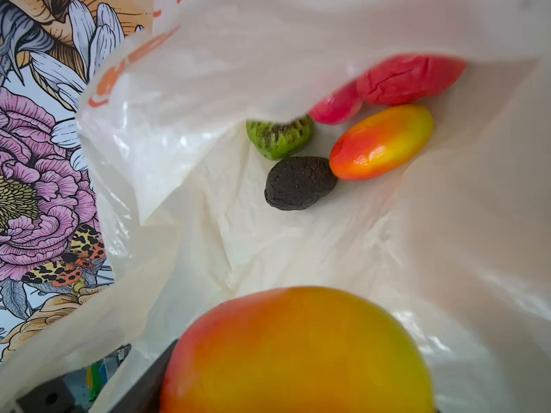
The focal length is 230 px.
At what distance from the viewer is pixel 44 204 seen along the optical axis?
0.422 m

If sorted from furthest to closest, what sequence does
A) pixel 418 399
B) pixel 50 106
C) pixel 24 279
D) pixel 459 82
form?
pixel 24 279, pixel 50 106, pixel 459 82, pixel 418 399

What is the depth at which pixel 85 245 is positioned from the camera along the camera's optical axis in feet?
1.624

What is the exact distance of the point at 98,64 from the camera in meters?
0.388

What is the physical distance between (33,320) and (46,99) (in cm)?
45.1

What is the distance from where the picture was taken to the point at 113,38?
387 millimetres

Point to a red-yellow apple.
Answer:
[299, 353]

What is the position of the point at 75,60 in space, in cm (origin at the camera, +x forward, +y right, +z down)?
(37.0, -31.4, -21.3)

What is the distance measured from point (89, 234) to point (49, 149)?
6.95 inches

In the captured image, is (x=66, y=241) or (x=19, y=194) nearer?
(x=19, y=194)

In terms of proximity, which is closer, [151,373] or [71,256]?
[151,373]

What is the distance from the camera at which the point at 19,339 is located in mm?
492

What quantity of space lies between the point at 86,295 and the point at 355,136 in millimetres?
680

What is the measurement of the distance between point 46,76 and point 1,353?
0.562m

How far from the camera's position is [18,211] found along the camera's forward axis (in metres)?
0.401

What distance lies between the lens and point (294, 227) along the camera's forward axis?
0.976 feet

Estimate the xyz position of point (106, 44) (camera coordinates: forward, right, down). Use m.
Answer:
(0.384, -0.274, -0.245)

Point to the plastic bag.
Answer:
[306, 243]

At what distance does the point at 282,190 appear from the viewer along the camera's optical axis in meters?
0.243
